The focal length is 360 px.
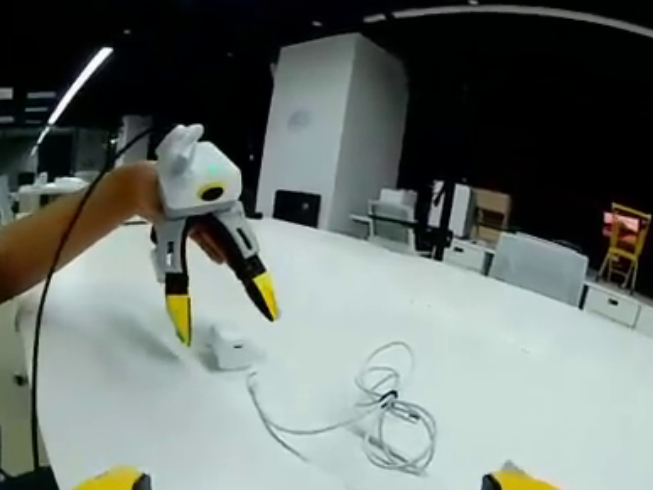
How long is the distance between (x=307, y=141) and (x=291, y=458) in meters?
3.142

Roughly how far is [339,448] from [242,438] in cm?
7.3

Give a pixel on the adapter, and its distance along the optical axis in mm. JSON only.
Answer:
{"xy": [226, 348], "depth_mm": 313}

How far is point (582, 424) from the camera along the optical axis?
28.4cm

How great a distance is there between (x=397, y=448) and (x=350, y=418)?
5.0 centimetres

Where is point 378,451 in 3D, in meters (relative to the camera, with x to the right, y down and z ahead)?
(0.041, 0.152, 0.232)

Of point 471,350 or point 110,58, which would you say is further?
point 110,58

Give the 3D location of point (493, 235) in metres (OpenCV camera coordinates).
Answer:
(1.453, -0.121, 2.892)

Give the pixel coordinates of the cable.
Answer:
[380,413]

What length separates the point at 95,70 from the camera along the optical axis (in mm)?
3622

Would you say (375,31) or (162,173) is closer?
(162,173)

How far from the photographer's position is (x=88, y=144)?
4.497 metres

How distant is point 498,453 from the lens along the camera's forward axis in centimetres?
23.7

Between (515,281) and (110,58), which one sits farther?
(110,58)

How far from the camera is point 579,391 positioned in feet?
1.191

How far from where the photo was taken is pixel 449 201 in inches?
49.20

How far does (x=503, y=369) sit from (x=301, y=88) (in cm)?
323.9

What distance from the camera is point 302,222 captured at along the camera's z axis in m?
3.073

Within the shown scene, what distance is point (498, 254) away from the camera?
5.053ft
